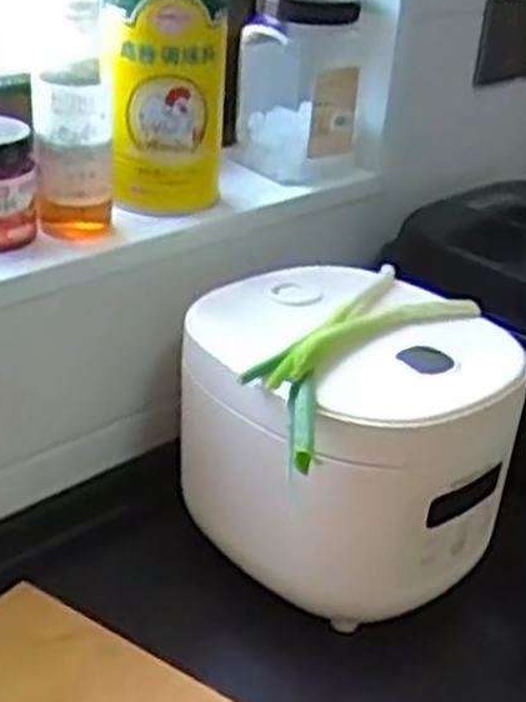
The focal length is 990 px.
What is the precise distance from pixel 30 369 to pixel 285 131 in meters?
0.307

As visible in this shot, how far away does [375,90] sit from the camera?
0.892 meters

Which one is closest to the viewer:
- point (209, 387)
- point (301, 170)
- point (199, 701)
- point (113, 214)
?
point (199, 701)

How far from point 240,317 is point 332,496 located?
16.5 centimetres

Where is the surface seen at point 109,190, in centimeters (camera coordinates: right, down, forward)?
(-11.7, -12.2, 76.3)

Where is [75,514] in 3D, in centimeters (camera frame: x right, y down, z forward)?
(-16.1, 14.0, 84.7)

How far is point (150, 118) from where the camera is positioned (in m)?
0.770

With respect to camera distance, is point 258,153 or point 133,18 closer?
point 133,18

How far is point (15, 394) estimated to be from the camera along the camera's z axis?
2.575 feet

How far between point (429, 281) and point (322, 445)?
22.9 centimetres

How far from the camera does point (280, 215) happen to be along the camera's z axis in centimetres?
87.1

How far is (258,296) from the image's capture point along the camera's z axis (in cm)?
75.5

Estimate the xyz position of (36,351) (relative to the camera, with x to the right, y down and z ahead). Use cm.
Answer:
(-17.7, 0.1, 77.9)

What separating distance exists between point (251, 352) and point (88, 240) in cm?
15.5

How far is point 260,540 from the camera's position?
70.3 centimetres

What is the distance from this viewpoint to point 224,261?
82.7 cm

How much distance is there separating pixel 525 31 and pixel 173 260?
48.5 centimetres

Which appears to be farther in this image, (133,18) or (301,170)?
(301,170)

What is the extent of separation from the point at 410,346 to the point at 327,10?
35.7cm

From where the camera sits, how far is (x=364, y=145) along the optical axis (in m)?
0.906

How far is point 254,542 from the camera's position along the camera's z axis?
0.711 metres

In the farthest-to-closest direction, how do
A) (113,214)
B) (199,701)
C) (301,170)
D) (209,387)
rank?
1. (301,170)
2. (113,214)
3. (209,387)
4. (199,701)
